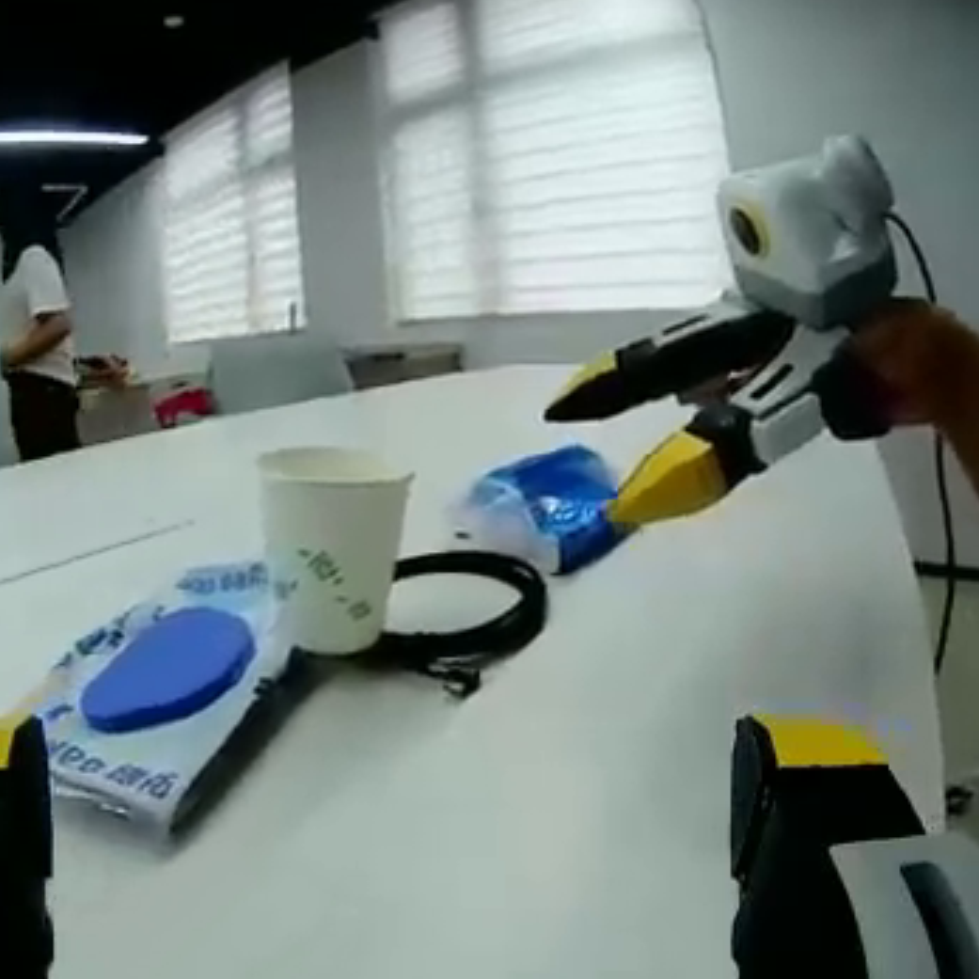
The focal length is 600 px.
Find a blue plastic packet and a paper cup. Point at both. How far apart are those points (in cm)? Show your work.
Blue plastic packet: at (537, 509), depth ≈ 40.1 cm
Paper cup: at (337, 506), depth ≈ 23.7 cm
Gap in the image plane ≈ 11.9 cm
Depth gap = 40.1 - 23.7 = 16.4 cm
Total distance = sqrt(gap in the image plane^2 + depth gap^2) = sqrt(11.9^2 + 16.4^2) = 20.3 cm
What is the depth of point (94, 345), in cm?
505.3
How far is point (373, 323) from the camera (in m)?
3.089
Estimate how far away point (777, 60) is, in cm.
157.3
